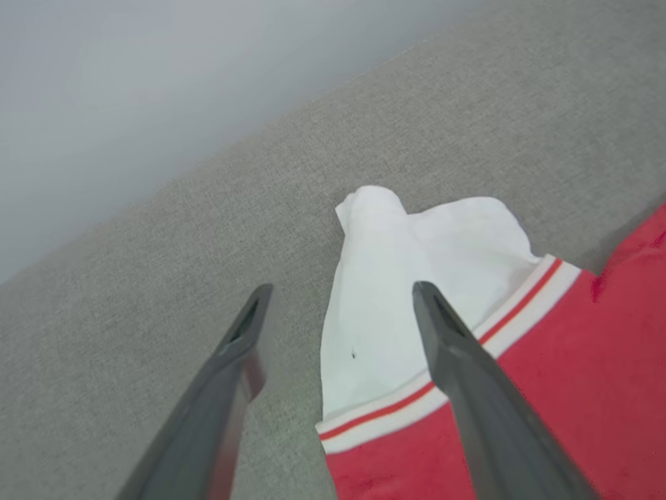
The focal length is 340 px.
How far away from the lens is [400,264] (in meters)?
0.197

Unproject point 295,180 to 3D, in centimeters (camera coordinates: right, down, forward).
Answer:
(-2.6, -4.9, 23.6)

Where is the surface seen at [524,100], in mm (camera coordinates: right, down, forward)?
(138, -108, 233)

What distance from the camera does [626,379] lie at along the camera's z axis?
0.173 m

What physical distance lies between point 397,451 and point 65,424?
0.202 m

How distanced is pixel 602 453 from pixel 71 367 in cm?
31.2

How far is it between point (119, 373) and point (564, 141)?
1.063 feet

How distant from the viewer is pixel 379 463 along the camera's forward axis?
0.577ft

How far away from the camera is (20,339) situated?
0.234 meters

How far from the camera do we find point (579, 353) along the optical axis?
0.178 metres

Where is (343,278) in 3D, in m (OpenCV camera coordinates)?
(0.006, 0.016, 0.200)

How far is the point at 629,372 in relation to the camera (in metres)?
0.173

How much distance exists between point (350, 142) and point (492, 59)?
0.131m

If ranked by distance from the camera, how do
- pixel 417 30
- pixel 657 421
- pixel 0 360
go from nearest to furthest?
1. pixel 657 421
2. pixel 0 360
3. pixel 417 30

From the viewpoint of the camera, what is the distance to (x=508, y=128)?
0.744ft

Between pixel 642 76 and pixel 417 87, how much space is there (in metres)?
0.166

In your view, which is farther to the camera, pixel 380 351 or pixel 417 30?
pixel 417 30

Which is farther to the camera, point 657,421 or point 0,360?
point 0,360

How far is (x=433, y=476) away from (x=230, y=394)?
146 millimetres

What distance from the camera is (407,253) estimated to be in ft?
0.653

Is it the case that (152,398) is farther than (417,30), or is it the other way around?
(417,30)

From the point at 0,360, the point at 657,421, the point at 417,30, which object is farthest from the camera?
the point at 417,30

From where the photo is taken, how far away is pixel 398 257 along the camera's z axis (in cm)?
19.8
